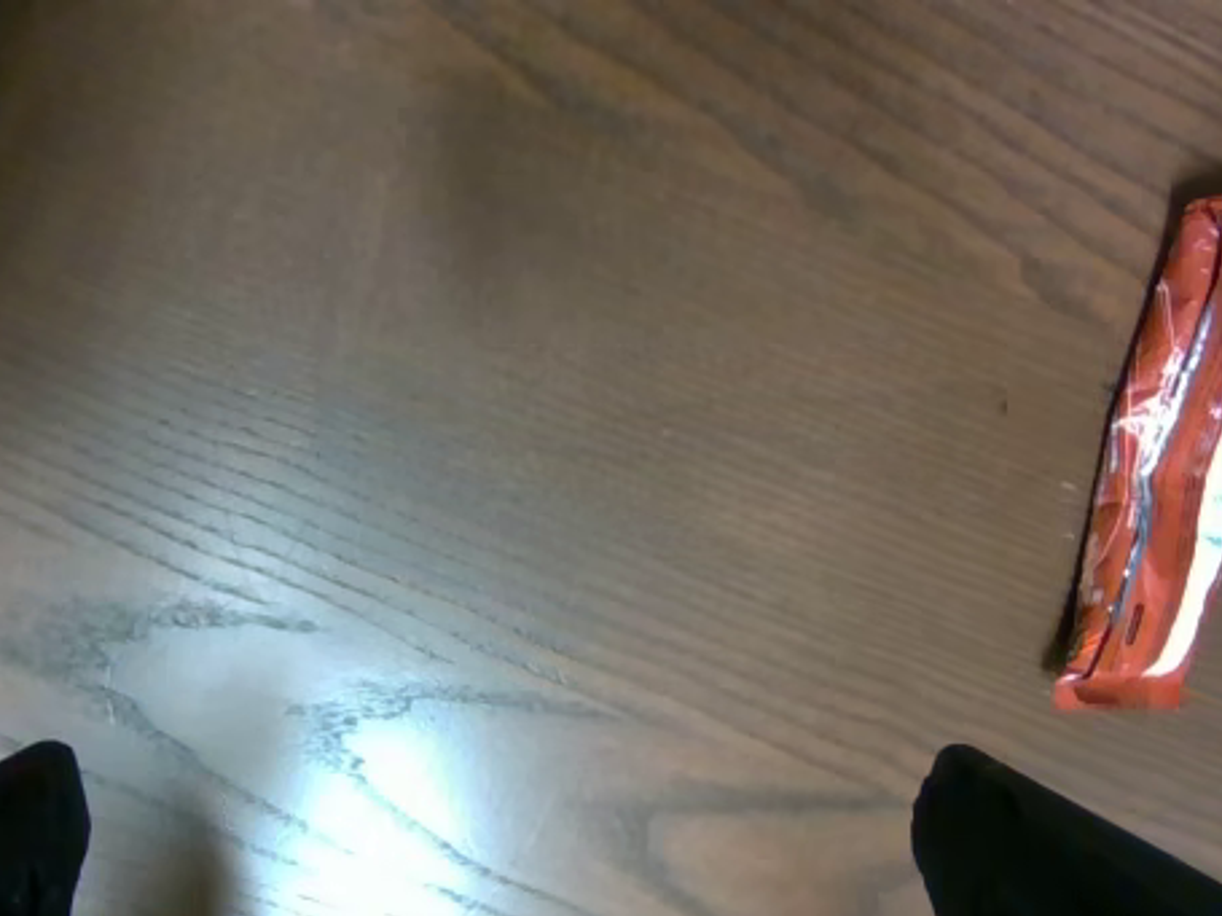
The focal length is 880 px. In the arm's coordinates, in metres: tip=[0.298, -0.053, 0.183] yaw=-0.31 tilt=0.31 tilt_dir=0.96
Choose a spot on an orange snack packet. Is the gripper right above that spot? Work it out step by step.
Orange snack packet: at (1199, 393)
Spot straight below the gripper: (437, 494)
Gap right in the picture: about 0.249 m
Gap up in the picture: about 0.037 m
Picture right, in the arm's axes = (cos(yaw), sin(yaw)) = (cos(-0.31), sin(-0.31)) = (0.952, -0.305)
Picture up, in the arm's axes = (-sin(yaw), cos(yaw)) = (0.305, 0.952)
Move = gap right * picture right + gap up * picture up = 0.249 * (0.952, -0.305) + 0.037 * (0.305, 0.952) = (0.248, -0.041) m
New position = tip + move = (0.298, -0.053) + (0.248, -0.041) = (0.546, -0.094) m
Length of the move = sqrt(0.248^2 + (-0.041)^2) = 0.251 m
Lined up (within 0.02 m)? 0.251 >= 0.02, so no
